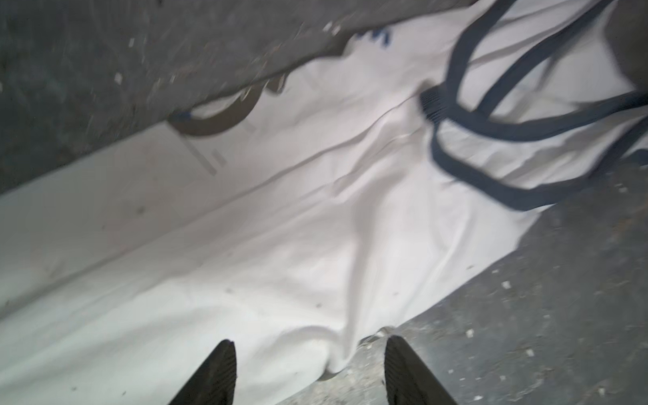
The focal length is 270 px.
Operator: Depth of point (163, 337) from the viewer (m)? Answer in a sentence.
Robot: The z-distance from the camera to point (163, 337) is 0.175 metres.
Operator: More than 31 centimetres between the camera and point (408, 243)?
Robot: no
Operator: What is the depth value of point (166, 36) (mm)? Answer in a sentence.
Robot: The range from the camera to point (166, 36) is 198 millimetres.
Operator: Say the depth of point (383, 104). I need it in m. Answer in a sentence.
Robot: Point (383, 104) lies at roughly 0.226 metres from the camera.
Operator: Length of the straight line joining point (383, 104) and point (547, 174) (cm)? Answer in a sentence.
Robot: Going straight from point (383, 104) to point (547, 174) covers 16.8 centimetres.
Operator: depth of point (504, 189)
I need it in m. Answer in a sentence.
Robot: In this image, the depth of point (504, 189) is roughly 0.245 metres.
